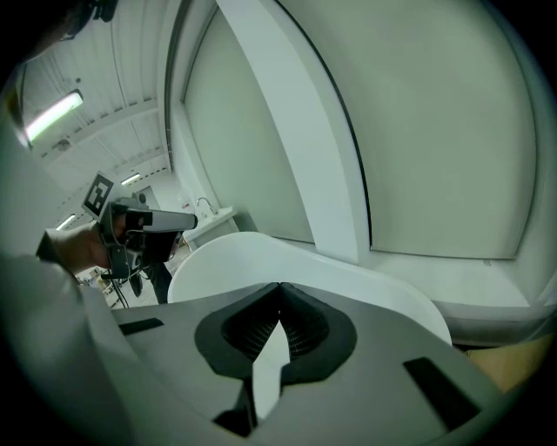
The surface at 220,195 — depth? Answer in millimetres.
1714 millimetres

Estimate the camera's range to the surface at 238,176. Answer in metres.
1.160 metres

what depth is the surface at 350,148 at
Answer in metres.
0.409 metres

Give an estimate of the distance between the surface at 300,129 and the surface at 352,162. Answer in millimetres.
221 millimetres

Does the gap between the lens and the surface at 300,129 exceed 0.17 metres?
yes

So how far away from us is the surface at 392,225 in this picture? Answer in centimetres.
48.3 centimetres

